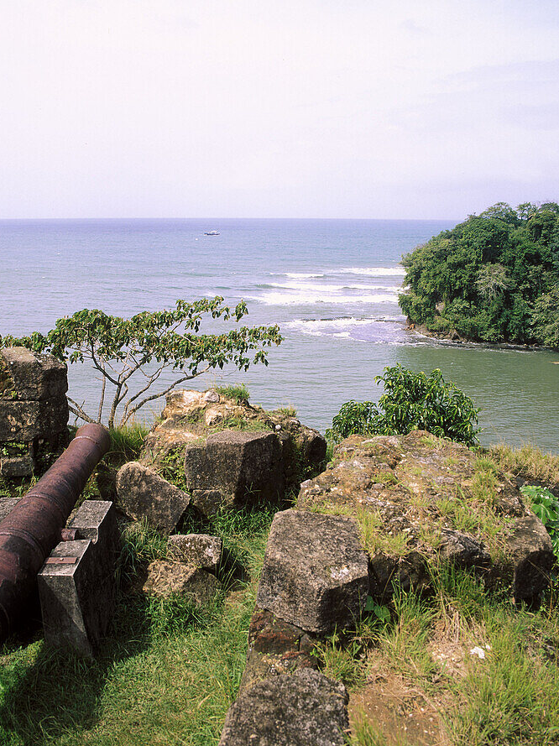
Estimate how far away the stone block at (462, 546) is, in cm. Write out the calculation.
Edge pixels: (441, 536), (490, 561)
Actual size ≈ 38.6 cm
Apparent size = √((490 − 441)² + (561 − 536)²) = 55 px
Focal length ≈ 560 px
Depth = focal length × actual size ÷ apparent size = 560 × 38.6 ÷ 55 = 393.0 cm
